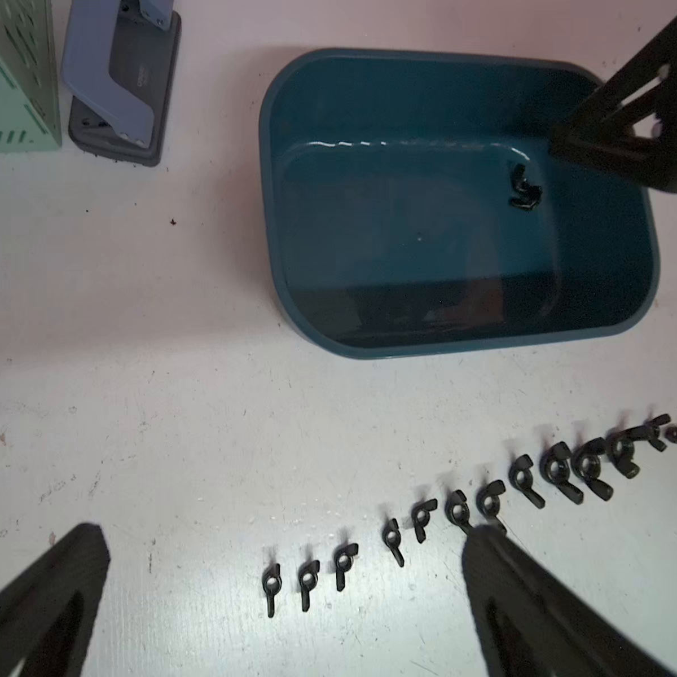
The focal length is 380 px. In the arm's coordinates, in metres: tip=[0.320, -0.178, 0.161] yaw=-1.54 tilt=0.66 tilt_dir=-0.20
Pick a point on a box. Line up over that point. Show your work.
Box: at (383, 233)
Going straight down, the gripper lands at: (241, 460)
Gap right in the picture ≈ 0.099 m
Gap up in the picture ≈ 0.145 m
Picture right, in the arm's axes = (cos(yaw), sin(yaw)) = (cos(-1.54), sin(-1.54)) = (0.031, -1.000)
Picture up, in the arm's axes = (-sin(yaw), cos(yaw)) = (1.000, 0.031)
Move = gap right · picture right + gap up · picture up = 0.099 · (0.031, -1.000) + 0.145 · (1.000, 0.031) = (0.148, -0.095) m
Target = tip + move = (0.320, -0.178) + (0.148, -0.095) = (0.468, -0.273) m
Length of the move = √(0.148² + (-0.095)²) = 0.176 m
Lined up before the move (within 0.02 m)? 0.176 ≥ 0.02, so no
